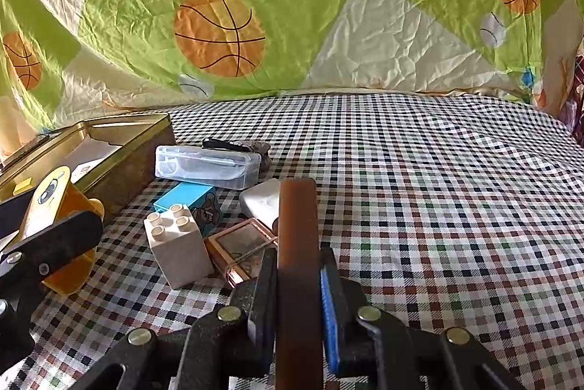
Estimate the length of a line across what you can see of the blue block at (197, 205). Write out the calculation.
True span: about 4.4 cm
Edges: (168, 190), (220, 217)
Span in the image = sqrt((220 - 168)^2 + (217 - 190)^2) = 59 px
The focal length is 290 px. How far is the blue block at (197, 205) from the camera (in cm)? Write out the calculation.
Depth = focal length * true span / span in the image = 290 * 4.4 / 59 = 21.6 cm
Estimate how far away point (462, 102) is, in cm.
42.2
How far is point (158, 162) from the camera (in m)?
0.214
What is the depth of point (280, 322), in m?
0.092
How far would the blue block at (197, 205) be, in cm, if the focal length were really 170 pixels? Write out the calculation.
Depth = focal length * true span / span in the image = 170 * 4.4 / 59 = 12.7 cm
